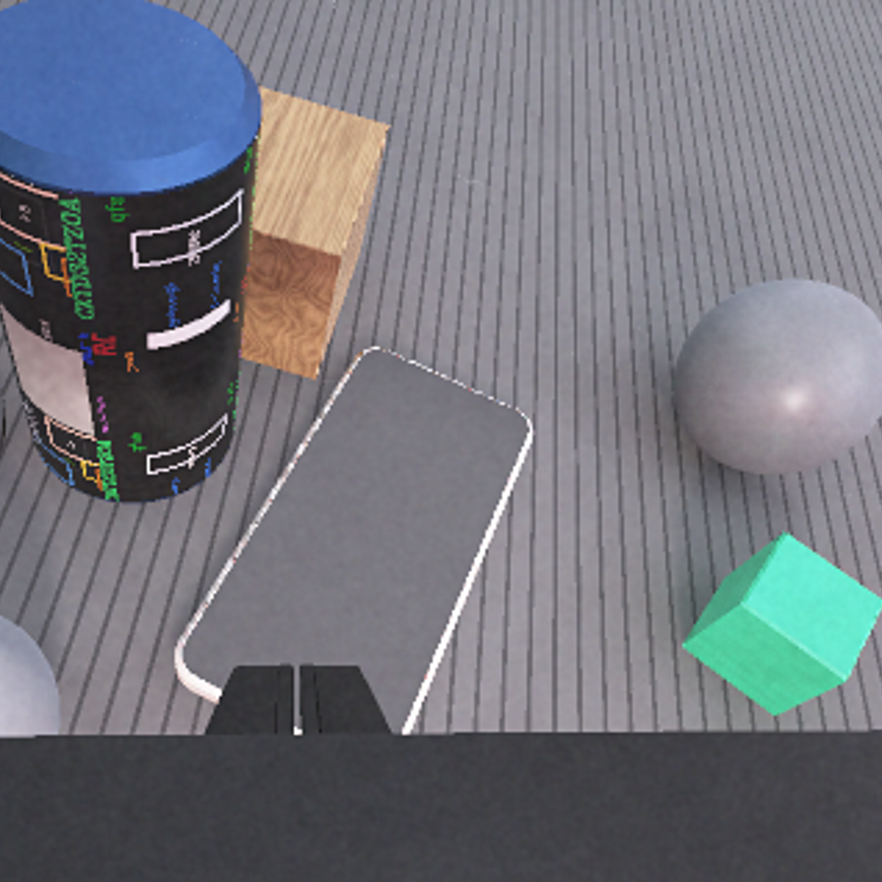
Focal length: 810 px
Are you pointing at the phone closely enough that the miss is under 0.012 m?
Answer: no
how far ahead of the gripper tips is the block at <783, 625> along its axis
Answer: 0.096 m
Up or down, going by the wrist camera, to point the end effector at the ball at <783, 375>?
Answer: up
